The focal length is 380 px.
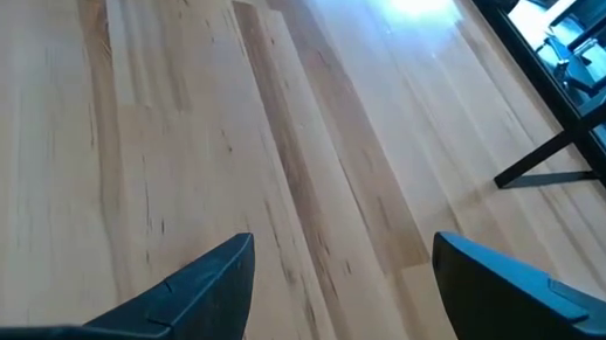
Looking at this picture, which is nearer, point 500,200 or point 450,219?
point 450,219

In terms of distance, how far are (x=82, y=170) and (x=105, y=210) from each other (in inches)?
0.94

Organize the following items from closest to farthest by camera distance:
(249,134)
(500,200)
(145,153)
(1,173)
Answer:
(1,173) → (145,153) → (249,134) → (500,200)

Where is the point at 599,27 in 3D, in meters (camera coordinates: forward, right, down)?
(3.131, 2.490, -1.198)

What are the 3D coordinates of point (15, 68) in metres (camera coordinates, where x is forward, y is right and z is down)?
(0.194, -0.142, -0.050)

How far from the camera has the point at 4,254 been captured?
0.485 feet

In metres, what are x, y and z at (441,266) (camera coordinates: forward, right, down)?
(0.099, 0.037, 0.026)

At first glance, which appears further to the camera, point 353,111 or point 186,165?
point 353,111

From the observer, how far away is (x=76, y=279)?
0.153 metres

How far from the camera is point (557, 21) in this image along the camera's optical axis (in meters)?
3.501

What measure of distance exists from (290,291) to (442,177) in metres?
0.169

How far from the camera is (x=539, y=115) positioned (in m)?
0.455

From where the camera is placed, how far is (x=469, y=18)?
0.524m

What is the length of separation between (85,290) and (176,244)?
4.0 cm

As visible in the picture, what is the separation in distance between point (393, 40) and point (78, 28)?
280 mm

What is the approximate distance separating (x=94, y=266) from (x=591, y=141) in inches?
20.33

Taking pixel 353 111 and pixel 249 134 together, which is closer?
pixel 249 134

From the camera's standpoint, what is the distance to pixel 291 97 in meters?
0.272

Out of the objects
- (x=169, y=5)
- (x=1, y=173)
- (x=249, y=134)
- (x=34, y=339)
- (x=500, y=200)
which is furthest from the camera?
(x=500, y=200)

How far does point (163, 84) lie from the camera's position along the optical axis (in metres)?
0.228

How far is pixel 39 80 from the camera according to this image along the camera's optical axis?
0.196m

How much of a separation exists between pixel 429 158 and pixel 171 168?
20.0cm

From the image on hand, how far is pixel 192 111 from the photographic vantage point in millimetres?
226
